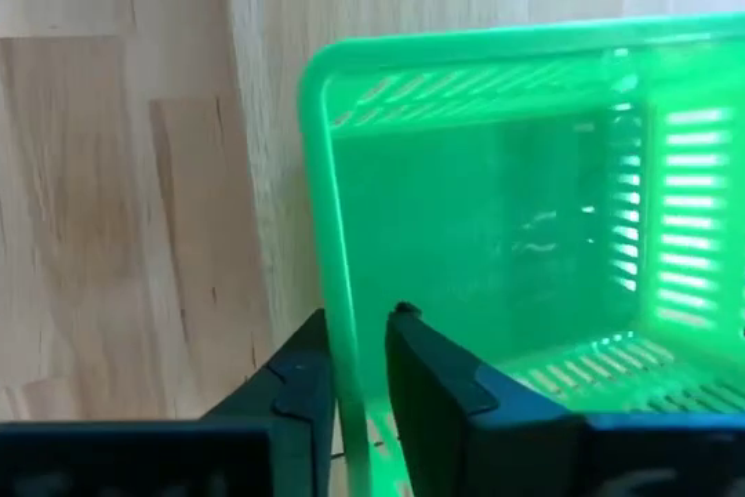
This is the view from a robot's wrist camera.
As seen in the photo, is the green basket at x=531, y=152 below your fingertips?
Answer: No.
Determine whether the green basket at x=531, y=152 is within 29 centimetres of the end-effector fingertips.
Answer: Yes.
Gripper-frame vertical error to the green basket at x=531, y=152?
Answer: 2.8 centimetres up.
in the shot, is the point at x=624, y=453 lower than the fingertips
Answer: Yes.
